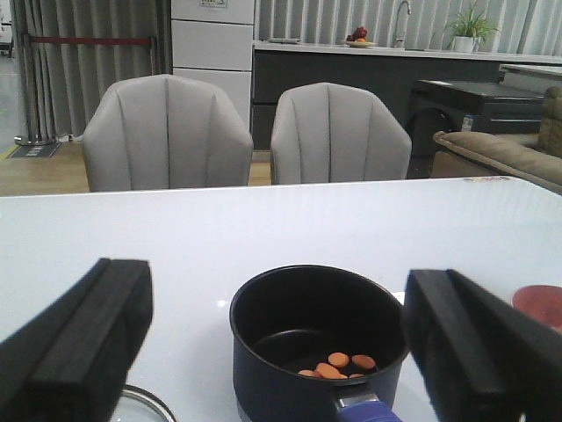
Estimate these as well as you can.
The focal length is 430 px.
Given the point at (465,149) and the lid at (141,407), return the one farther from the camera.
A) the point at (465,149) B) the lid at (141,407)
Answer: A
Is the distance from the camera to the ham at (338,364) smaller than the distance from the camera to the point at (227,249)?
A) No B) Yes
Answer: B
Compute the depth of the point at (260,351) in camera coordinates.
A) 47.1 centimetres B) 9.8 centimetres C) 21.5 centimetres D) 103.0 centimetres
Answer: A
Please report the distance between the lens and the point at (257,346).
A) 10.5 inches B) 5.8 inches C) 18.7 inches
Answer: C
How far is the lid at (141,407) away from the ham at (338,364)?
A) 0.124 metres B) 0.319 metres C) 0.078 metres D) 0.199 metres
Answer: D
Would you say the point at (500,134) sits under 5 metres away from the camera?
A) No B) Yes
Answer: B
